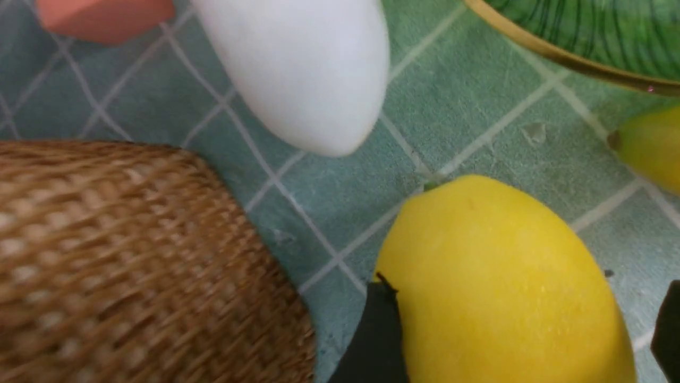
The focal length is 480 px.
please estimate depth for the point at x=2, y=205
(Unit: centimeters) ~11.9 centimetres
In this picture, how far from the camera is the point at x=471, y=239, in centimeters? ~10.4 centimetres
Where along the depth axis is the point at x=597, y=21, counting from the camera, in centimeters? ~15.2 centimetres
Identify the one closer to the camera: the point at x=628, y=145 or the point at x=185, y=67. The point at x=628, y=145
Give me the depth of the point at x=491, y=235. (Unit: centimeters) ~10.3 centimetres
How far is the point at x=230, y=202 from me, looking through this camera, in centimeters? ~19.8 centimetres
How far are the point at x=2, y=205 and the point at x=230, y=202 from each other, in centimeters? ~8.7 centimetres
